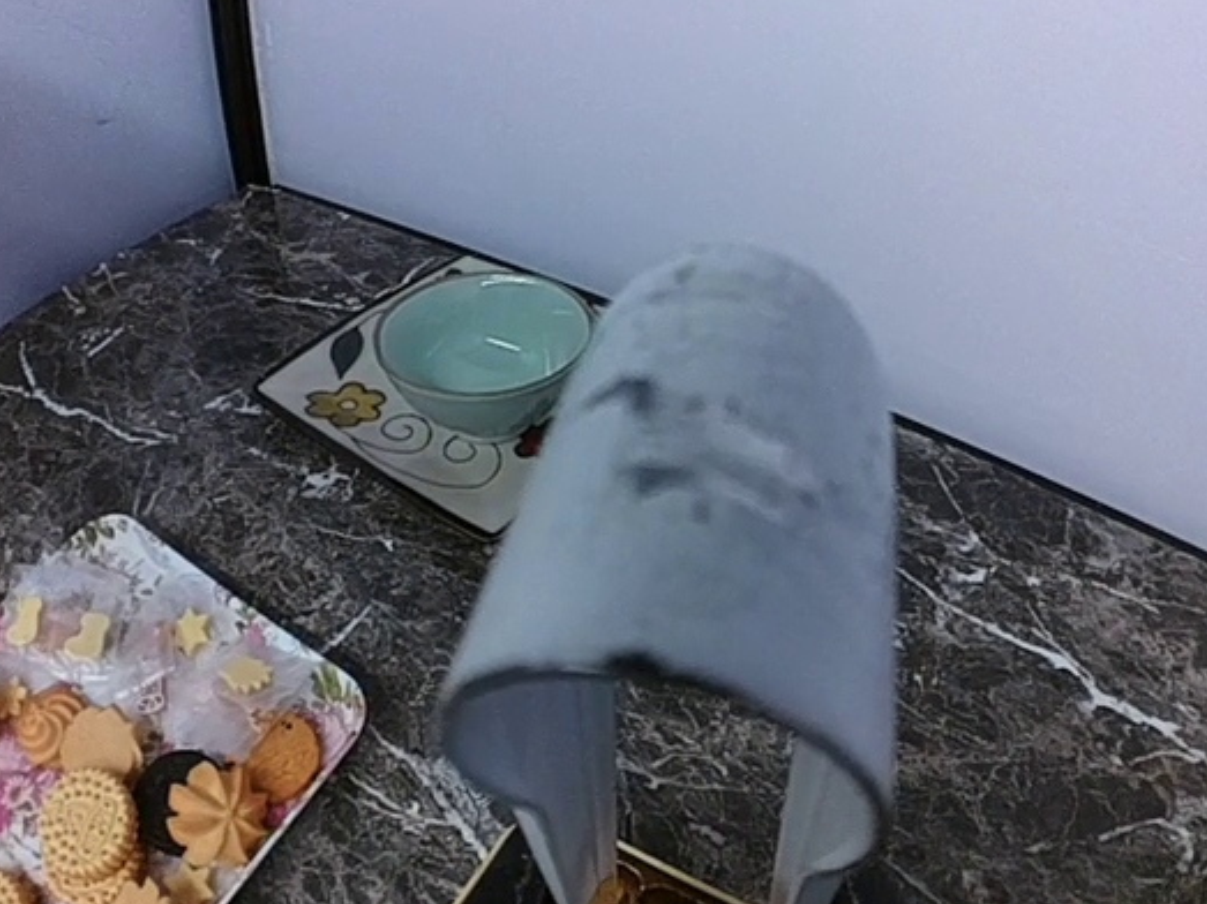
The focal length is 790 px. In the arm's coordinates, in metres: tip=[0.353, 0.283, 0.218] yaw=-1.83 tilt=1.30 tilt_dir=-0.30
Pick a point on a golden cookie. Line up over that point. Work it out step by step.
Golden cookie: at (88, 817)
Spot straight below the gripper: (687, 857)
Gap right in the picture ~ -0.214 m
Gap up in the picture ~ 0.041 m
Picture right, in the arm's axes = (cos(yaw), sin(yaw)) = (cos(-1.83), sin(-1.83)) = (-0.256, -0.967)
Picture up, in the arm's axes = (-sin(yaw), cos(yaw)) = (0.967, -0.256)
Move = gap right * picture right + gap up * picture up = -0.214 * (-0.256, -0.967) + 0.041 * (0.967, -0.256) = (0.094, 0.196) m
New position = tip + move = (0.353, 0.283) + (0.094, 0.196) = (0.447, 0.479) m
Length of the move = sqrt(0.094**2 + 0.196**2) = 0.217 m
Lined up to begin with (within 0.02 m)? 0.217 >= 0.02, so no
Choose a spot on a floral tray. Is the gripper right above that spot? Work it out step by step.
Floral tray: at (102, 536)
Spot straight below the gripper: (687, 857)
Gap right in the picture ~ -0.294 m
Gap up in the picture ~ 0.196 m
Picture right, in the arm's axes = (cos(yaw), sin(yaw)) = (cos(-1.83), sin(-1.83)) = (-0.256, -0.967)
Picture up, in the arm's axes = (-sin(yaw), cos(yaw)) = (0.967, -0.256)
Move = gap right * picture right + gap up * picture up = -0.294 * (-0.256, -0.967) + 0.196 * (0.967, -0.256) = (0.265, 0.234) m
New position = tip + move = (0.353, 0.283) + (0.265, 0.234) = (0.618, 0.517) m
Length of the move = sqrt(0.265**2 + 0.234**2) = 0.354 m
Lined up (within 0.02 m)? 0.354 >= 0.02, so no
